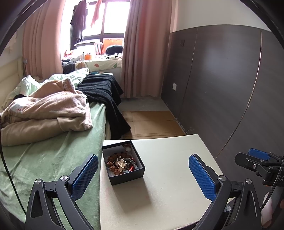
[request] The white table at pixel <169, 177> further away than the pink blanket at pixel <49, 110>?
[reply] No
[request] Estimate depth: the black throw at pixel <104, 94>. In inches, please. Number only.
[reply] 28.2
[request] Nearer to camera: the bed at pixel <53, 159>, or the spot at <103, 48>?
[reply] bed at pixel <53, 159>
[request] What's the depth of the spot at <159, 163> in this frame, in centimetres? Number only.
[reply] 35.4
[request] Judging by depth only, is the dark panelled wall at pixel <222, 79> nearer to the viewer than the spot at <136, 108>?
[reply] Yes
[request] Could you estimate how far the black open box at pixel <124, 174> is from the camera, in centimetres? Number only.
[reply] 25.3
